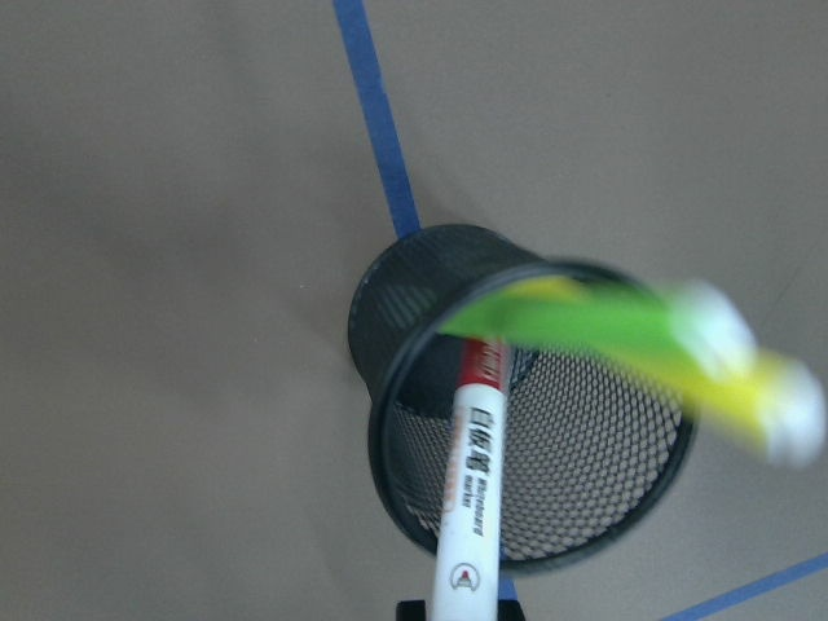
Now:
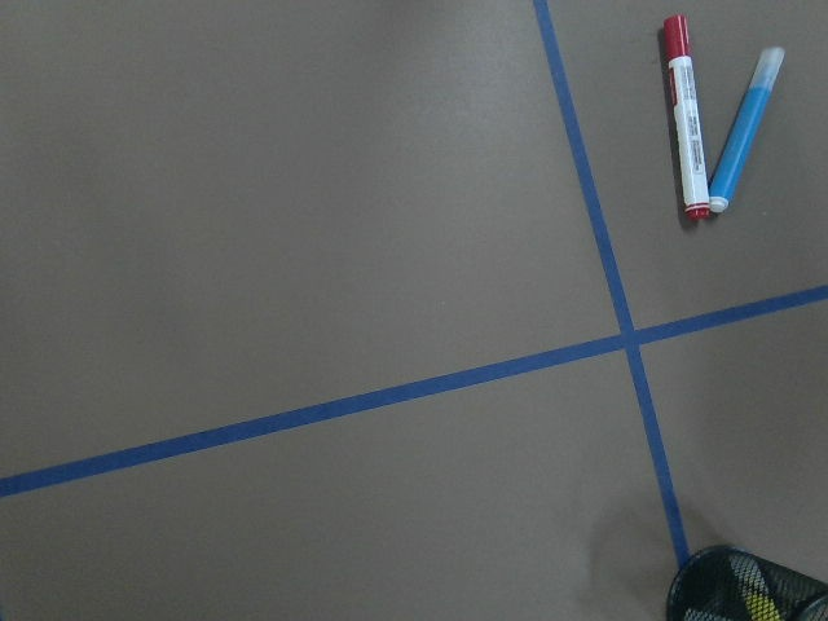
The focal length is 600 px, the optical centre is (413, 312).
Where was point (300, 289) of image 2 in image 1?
out of view
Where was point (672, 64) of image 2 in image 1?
out of view
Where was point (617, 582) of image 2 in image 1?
[250, 328]
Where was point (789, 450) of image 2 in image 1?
[588, 102]
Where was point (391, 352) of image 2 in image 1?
out of view
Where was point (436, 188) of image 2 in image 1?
out of view
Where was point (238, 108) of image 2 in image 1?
out of view
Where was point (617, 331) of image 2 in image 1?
out of view
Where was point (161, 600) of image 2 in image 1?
out of view
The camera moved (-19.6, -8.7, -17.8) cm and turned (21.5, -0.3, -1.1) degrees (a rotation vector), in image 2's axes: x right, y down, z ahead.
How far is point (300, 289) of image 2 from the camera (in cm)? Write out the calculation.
Match in image 1: out of view, so can't triangulate
Depth by eye ≈ 37.0 cm
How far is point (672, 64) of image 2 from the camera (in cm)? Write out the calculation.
Match in image 1: out of view, so can't triangulate
Depth by eye ≈ 42.6 cm
